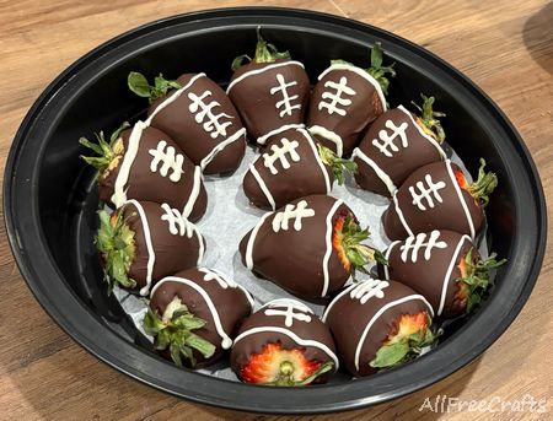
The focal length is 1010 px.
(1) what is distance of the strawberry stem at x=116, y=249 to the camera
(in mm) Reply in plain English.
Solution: It's about 403 mm away.
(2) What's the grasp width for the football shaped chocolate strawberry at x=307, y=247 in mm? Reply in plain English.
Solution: Something like 41 mm.
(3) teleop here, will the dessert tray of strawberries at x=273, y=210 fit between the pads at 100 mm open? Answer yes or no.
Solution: No.
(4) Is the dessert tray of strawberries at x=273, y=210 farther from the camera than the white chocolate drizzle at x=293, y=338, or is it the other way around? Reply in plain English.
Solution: Probably the dessert tray of strawberries.
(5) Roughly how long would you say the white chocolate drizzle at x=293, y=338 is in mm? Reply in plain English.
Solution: That's around 37 mm.
